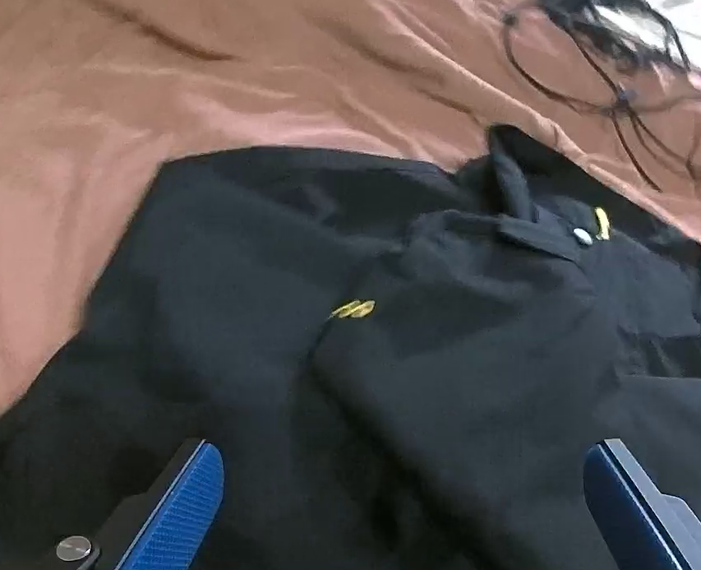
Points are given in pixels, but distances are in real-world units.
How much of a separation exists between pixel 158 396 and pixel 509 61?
441mm

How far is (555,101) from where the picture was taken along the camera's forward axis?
0.448 m

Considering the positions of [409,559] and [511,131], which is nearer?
[409,559]

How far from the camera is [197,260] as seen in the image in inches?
10.32

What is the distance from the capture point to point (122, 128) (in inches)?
13.44

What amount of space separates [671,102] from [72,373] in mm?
591

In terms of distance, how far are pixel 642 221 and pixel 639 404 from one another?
0.629ft

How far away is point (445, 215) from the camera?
0.303m

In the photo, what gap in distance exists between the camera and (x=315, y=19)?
1.420 ft

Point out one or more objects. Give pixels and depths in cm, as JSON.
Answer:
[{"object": "rust-brown bedspread", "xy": [25, 77], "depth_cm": 37.0}, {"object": "large black garment", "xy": [478, 382], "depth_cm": 23.4}]

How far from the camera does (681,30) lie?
0.669 meters

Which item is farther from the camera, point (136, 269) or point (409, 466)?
point (136, 269)

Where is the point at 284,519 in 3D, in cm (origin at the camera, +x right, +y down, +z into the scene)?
(-2.9, 9.7, 19.3)

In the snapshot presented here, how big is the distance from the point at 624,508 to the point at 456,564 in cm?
13.2

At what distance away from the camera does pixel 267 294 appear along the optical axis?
10.38 inches

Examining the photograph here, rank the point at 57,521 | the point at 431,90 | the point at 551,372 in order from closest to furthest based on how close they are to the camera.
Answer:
the point at 57,521 → the point at 551,372 → the point at 431,90

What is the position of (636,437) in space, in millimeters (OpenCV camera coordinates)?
(158, 85, 240)

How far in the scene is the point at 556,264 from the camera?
0.275 metres
